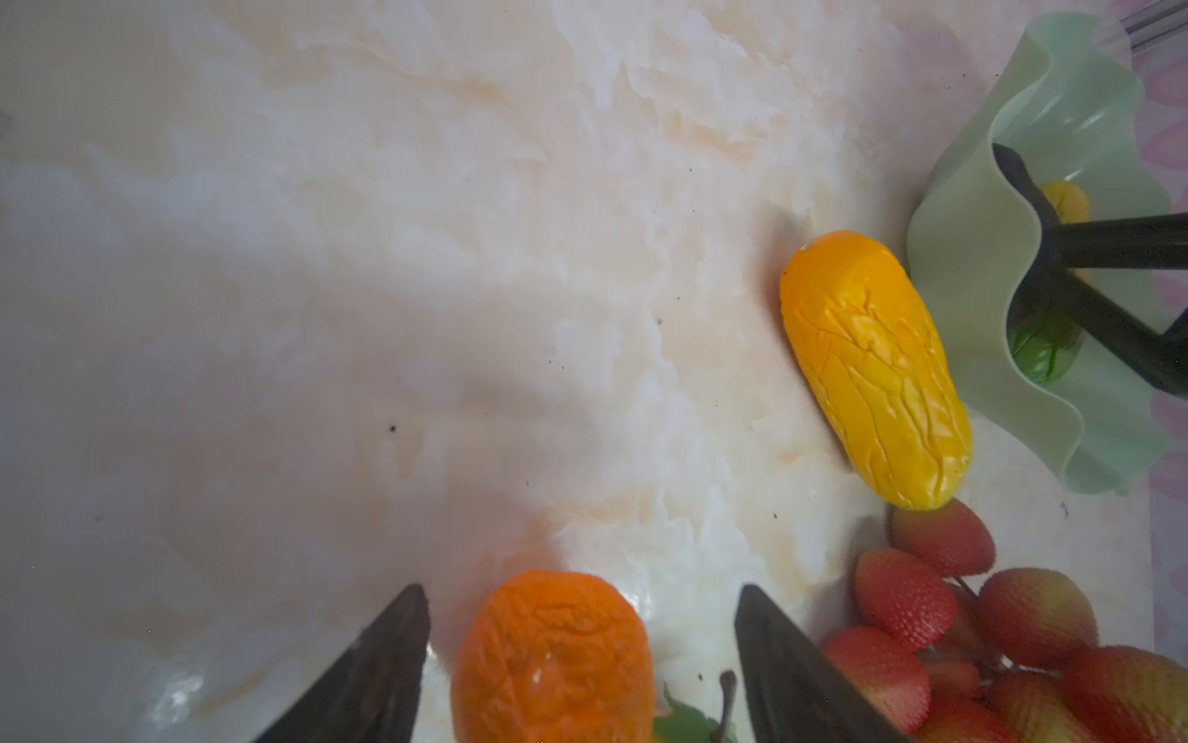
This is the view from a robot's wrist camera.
Operator: To drag a cursor across this photo from the orange-yellow oblong fruit seen at (x=860, y=329) to the small orange seen at (x=554, y=679), which way would you move the mouse, left or right?
(A) right
(B) left
Robot: B
Operator: In the picture, if the strawberry seen at (x=905, y=599) slid a little to the right, would the sideways gap between the strawberry seen at (x=905, y=599) and the small orange seen at (x=554, y=679) widen?
(A) yes
(B) no
Robot: A
Operator: If the camera had to face the strawberry seen at (x=905, y=599) squarely, which way would it rotate, right or left?
(A) right
(B) left
Robot: A
